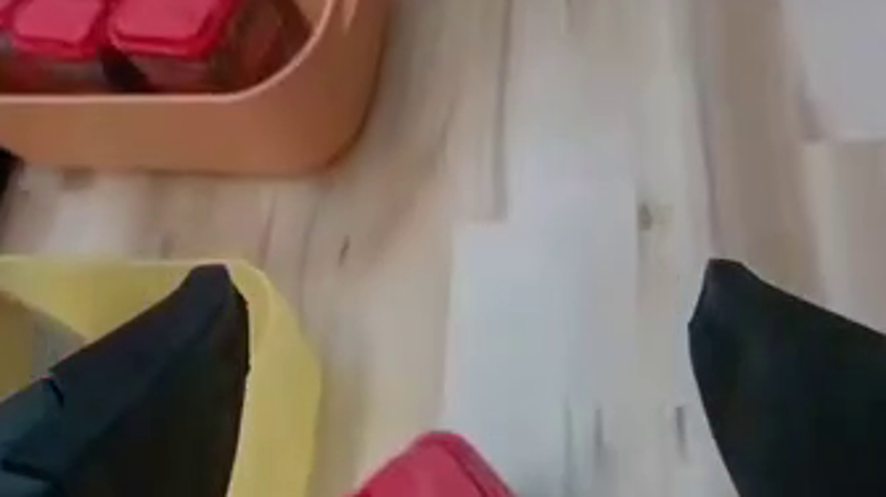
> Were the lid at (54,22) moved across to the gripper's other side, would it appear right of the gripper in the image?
Yes.
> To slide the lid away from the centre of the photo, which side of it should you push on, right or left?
Right.
